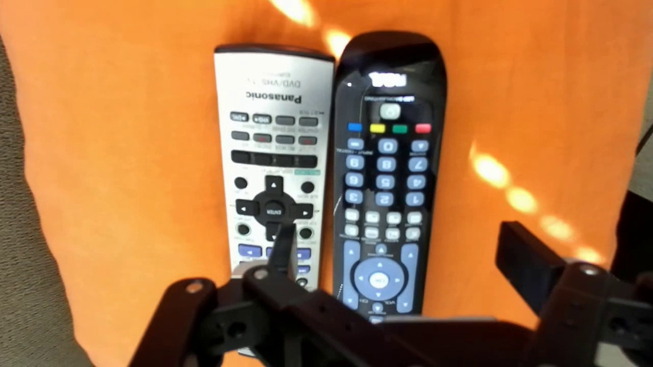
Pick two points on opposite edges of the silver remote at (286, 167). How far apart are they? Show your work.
Physical span ≈ 4.8 cm
Endpoints: (223, 162), (325, 170)
Apparent span = √((325 − 223)² + (170 − 162)²) = 102 px
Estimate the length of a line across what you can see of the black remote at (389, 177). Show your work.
Physical span ≈ 4.8 cm
Endpoints: (334, 173), (436, 181)
Apparent span = √((436 − 334)² + (181 − 173)²) = 102 px
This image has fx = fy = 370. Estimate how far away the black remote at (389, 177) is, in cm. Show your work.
Depth = focal length × physical span ÷ apparent span = 370 × 4.8 ÷ 102 = 17.4 cm
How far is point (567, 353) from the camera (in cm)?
7.4
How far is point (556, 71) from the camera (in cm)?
18.3
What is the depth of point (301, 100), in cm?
16.1
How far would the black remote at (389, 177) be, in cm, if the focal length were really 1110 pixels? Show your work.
Depth = focal length × physical span ÷ apparent span = 1110 × 4.8 ÷ 102 = 52.2 cm
